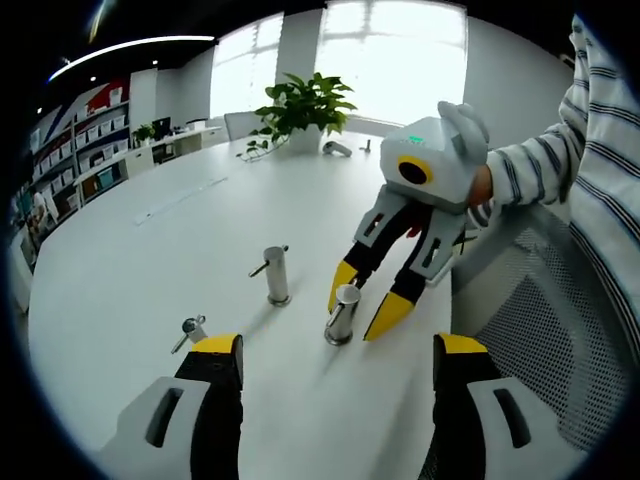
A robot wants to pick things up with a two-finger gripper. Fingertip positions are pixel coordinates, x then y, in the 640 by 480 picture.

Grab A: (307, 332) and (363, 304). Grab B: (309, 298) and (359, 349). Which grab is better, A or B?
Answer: B

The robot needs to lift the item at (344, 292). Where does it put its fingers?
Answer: [[319, 295], [362, 344]]

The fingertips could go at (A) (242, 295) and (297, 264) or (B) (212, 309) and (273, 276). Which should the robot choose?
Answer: A

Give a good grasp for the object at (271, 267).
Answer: [[248, 311], [291, 254]]

